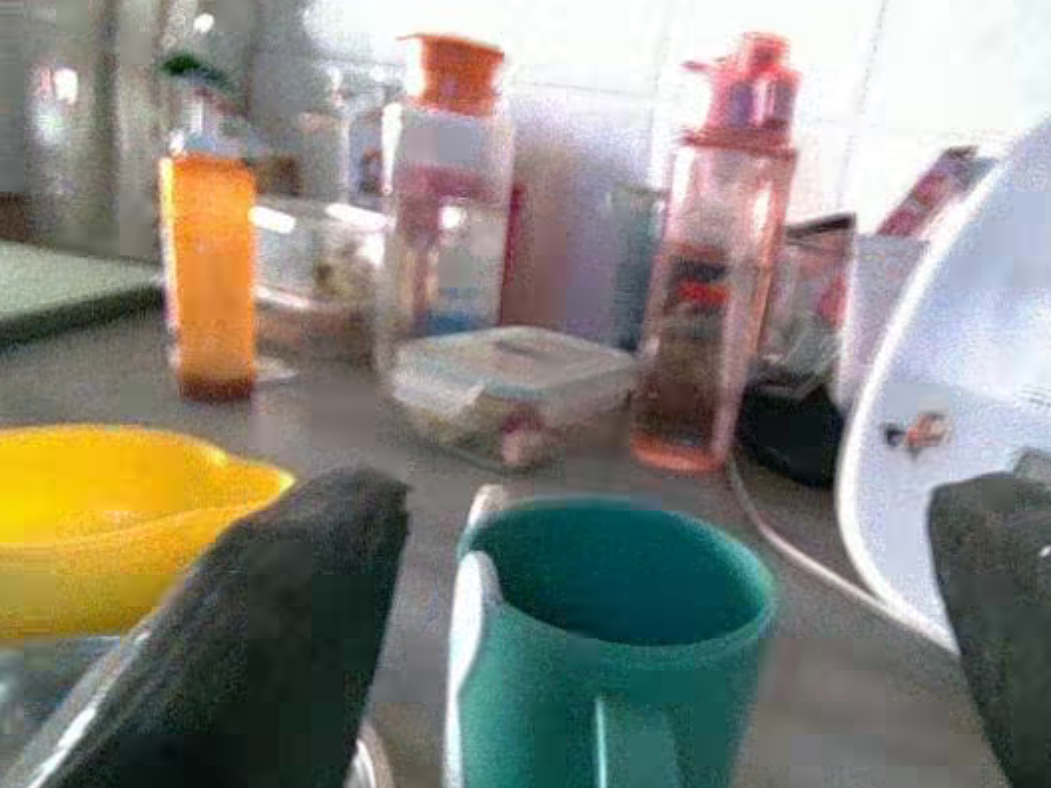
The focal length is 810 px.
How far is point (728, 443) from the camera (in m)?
0.55
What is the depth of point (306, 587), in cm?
6.9
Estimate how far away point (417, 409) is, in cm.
47.9
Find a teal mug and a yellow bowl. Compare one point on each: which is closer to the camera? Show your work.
Teal mug: pixel (627, 673), depth: about 16.1 cm
Yellow bowl: pixel (104, 509), depth: about 30.3 cm
Depths: 16.1 < 30.3
Closer: teal mug
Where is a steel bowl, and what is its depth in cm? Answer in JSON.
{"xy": [34, 677], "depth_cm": 22.0}
